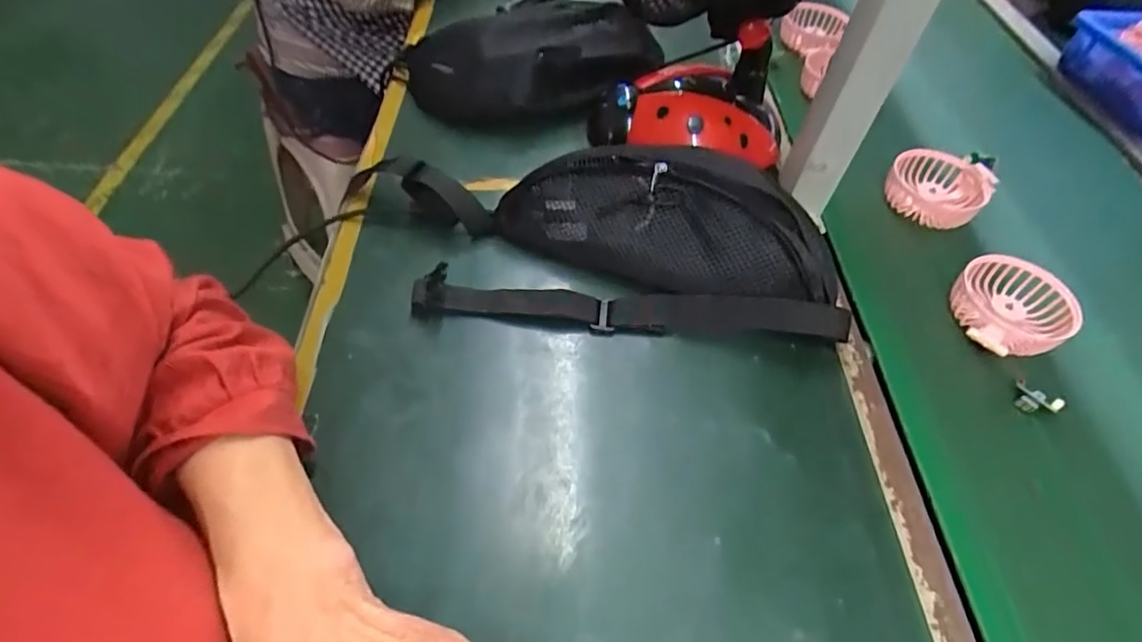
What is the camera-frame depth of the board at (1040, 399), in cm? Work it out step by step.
Edge pixels: (1014, 383), (1065, 406)
Real size across the line of sight ≈ 4.2 cm
Size in the image = √((1065 - 1014)² + (406 - 383)²) = 56 px
Focal length ≈ 580 px
Distance = focal length × real size / size in the image = 580 × 4.2 / 56 = 43.5 cm
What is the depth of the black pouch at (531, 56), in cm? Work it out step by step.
Edge pixels: (407, 82), (655, 37)
Real size across the line of sight ≈ 27.5 cm
Size in the image = √((655 - 407)² + (82 - 37)²) = 252 px
Distance = focal length × real size / size in the image = 580 × 27.5 / 252 = 63.3 cm
